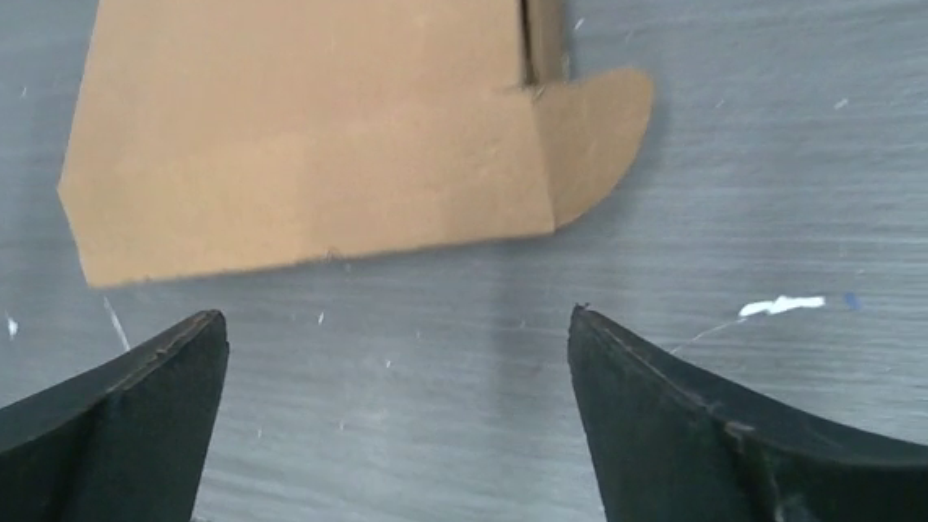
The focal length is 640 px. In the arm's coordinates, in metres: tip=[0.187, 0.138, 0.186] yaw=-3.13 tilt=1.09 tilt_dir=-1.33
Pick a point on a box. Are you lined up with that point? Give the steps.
Box: pixel (312, 91)
Where the gripper would land if it went straight down: (543, 338)
Gap right in the picture ≈ -0.091 m
Gap up in the picture ≈ 0.114 m
Picture right, in the arm's axes = (cos(yaw), sin(yaw)) = (cos(-3.13), sin(-3.13)) = (-1.000, -0.012)
Picture up, in the arm's axes = (-sin(yaw), cos(yaw)) = (0.012, -1.000)
Move = gap right × picture right + gap up × picture up = -0.091 × (-1.000, -0.012) + 0.114 × (0.012, -1.000) = (0.092, -0.113) m
Goal = tip + move = (0.187, 0.138) + (0.092, -0.113) = (0.279, 0.025) m
Distance to move = √(0.092² + (-0.113)²) = 0.146 m
Lined up (within 0.02 m)? 0.146 ≥ 0.02, so no
